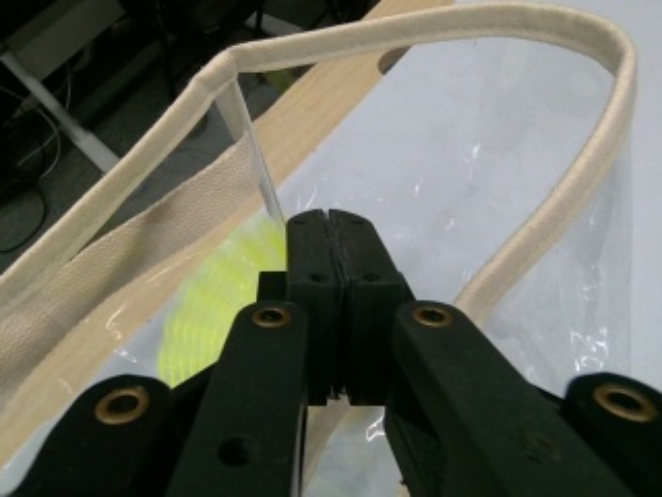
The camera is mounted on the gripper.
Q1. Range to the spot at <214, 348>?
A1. 31.9cm.

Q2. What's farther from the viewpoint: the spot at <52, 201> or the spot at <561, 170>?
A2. The spot at <52, 201>.

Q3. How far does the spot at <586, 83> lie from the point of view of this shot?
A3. 36.9cm.

